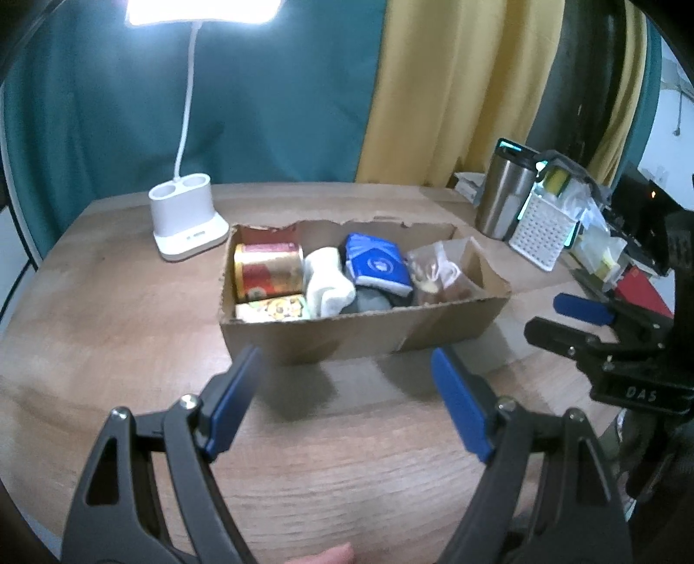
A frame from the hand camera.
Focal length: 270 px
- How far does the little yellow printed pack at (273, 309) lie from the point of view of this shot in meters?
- 0.22 m
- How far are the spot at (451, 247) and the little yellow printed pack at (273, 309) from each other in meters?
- 0.17 m
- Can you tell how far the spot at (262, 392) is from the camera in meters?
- 0.19 m
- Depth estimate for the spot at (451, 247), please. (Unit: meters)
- 0.24 m
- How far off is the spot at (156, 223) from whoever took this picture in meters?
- 0.28 m
